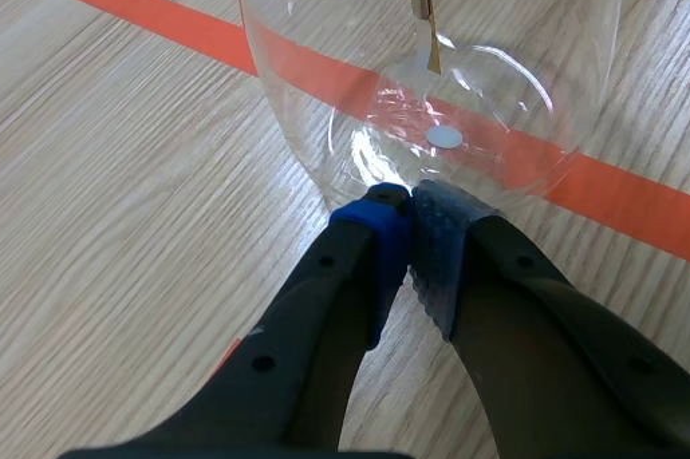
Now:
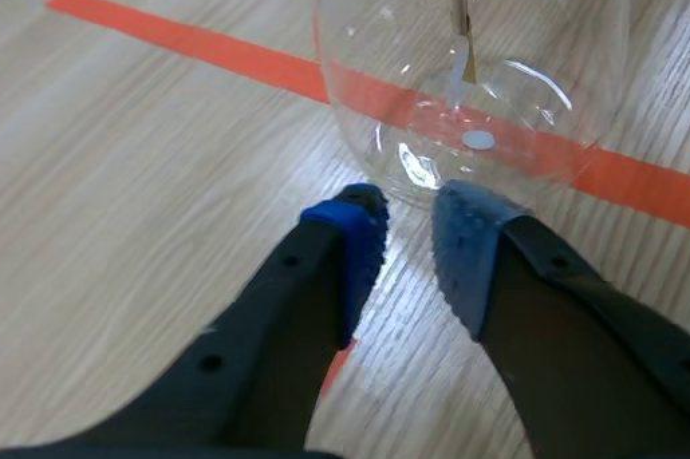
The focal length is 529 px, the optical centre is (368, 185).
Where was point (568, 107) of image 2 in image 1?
[548, 104]
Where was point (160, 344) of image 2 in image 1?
[76, 359]
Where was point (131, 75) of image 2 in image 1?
[72, 43]
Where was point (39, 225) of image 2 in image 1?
out of view
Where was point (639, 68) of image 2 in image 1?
[632, 60]
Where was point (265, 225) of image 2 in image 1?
[202, 225]
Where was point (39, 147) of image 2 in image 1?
out of view
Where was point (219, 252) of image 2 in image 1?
[149, 254]
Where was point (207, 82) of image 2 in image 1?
[152, 55]
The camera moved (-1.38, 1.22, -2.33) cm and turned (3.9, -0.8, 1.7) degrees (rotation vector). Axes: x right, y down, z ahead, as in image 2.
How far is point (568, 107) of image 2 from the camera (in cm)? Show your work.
Same point in image 1: (548, 104)
Lens distortion: small
Without the rotation = (548, 104) rotated by (-3.9, 0.8, -1.7) degrees = (553, 135)
Shift in y = 135 - 107 = 28 px
Pixels from centre = 135 - 185 = -50 px
Depth = (focal length * move down - pixels from centre * move ahead) / shift = (529 * 1.22 - (-50) * (-2.33)) / 28 = (645.38 - 116.5) / 28 = 528.88 / 28 = 18.9 cm
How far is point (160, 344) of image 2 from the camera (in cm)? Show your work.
Same point in image 1: (76, 359)
Lens distortion: small
Without the rotation = (76, 359) rotated by (-3.9, 0.8, -1.7) degrees = (84, 407)
Shift in x = 84 - 160 = -76 px
Pixels from centre = 84 - 368 = -284 px
Depth = (focal length * move right - pixels from centre * move ahead) / shift = (529 * (-1.38) - (-284) * (-2.33)) / (-76) = (-730.02 - 661.72) / (-76) = -1391.74 / (-76) = 18.3 cm
